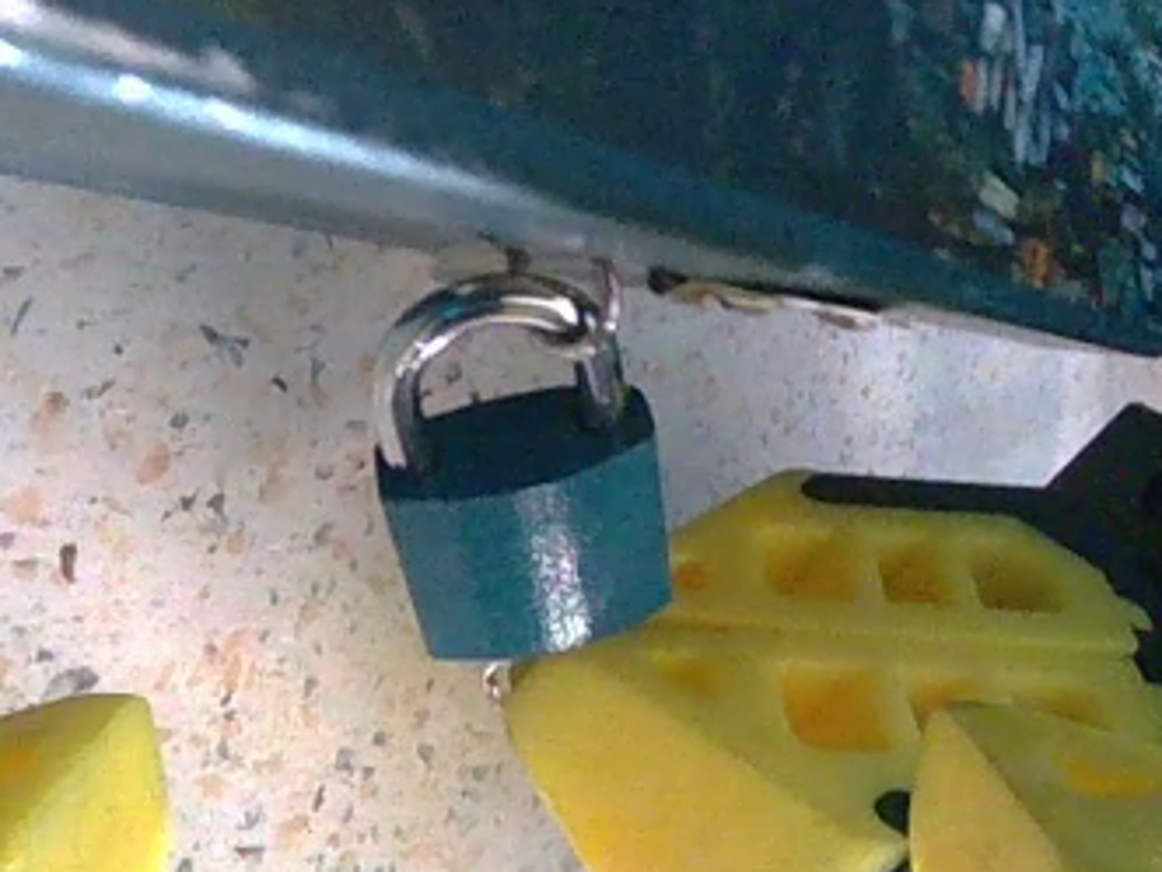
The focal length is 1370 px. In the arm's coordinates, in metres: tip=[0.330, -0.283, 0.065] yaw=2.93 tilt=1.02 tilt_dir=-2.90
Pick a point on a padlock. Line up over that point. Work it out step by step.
Padlock: pixel (519, 523)
Spot straight below the gripper: (52, 618)
Error right in the image ≈ 0.019 m
Error up in the image ≈ 0.011 m
Image right, in the arm's axes = (cos(yaw), sin(yaw)) = (cos(2.93), sin(2.93)) = (-0.978, 0.210)
Image up, in the arm's axes = (-sin(yaw), cos(yaw)) = (-0.210, -0.978)
Move = error right × image right + error up × image up = 0.019 × (-0.978, 0.210) + 0.011 × (-0.210, -0.978) = (-0.021, -0.007) m
Goal = tip + move = (0.330, -0.283) + (-0.021, -0.007) = (0.309, -0.290) m
Length of the move = √((-0.021)² + (-0.007)²) = 0.022 m
Lined up already (within 0.02 m)? 0.022 ≥ 0.02, so no
